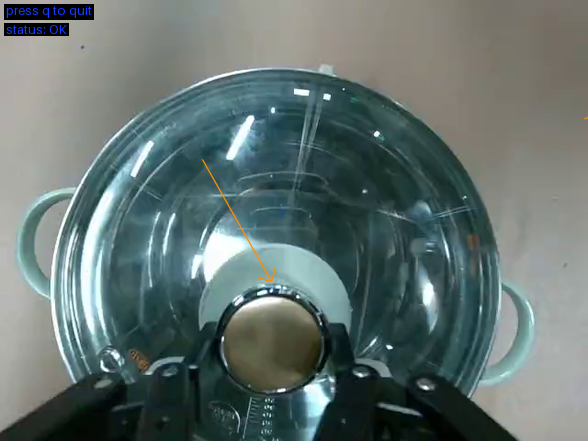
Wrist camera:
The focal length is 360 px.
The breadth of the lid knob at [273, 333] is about 3.7 centimetres.
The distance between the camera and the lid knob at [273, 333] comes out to 13.1 centimetres.
